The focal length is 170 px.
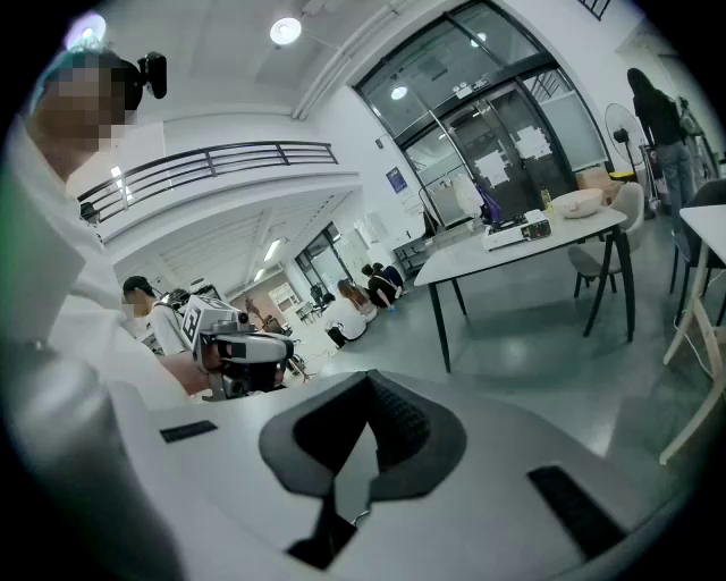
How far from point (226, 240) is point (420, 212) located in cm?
371.3

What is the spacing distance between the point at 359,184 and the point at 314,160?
1053mm

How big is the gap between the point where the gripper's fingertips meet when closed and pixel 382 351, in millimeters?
1858

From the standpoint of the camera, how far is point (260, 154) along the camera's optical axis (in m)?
2.16

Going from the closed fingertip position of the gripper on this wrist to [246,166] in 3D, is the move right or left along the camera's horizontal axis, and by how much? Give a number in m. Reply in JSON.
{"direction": "left", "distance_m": 1.865}

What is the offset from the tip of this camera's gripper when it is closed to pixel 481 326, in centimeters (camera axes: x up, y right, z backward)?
(-26.5, 100.7, -122.4)

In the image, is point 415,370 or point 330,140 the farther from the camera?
point 330,140

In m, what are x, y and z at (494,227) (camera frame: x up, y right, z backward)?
(0.343, 0.693, -0.786)

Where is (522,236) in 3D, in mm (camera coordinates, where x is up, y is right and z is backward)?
(245, 709, -609)

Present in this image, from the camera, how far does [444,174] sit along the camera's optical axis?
2.51 meters

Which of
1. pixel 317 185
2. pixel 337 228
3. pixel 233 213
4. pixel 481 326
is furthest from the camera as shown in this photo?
pixel 337 228

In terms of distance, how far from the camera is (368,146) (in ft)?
9.48

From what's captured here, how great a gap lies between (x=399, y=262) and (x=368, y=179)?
1918 mm

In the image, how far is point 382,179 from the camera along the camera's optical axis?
10.260 ft

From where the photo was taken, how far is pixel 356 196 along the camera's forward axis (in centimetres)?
366.0

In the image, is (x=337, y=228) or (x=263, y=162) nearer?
(x=263, y=162)

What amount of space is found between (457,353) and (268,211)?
3.36 m

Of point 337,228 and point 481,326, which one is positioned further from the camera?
point 337,228

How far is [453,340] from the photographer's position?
139.2 cm

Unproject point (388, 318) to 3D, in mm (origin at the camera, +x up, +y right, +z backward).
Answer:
(-420, 312, -2510)

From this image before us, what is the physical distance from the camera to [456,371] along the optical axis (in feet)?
3.60

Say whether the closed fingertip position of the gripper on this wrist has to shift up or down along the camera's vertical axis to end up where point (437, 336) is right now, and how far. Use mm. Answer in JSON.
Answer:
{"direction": "down", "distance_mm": 398}

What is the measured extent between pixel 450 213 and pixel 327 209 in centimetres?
300.9

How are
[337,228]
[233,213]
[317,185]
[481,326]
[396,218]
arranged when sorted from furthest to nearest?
[337,228]
[396,218]
[317,185]
[233,213]
[481,326]

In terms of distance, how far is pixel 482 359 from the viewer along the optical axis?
1048 millimetres

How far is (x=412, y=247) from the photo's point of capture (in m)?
3.47

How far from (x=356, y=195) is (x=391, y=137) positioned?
57.05 inches
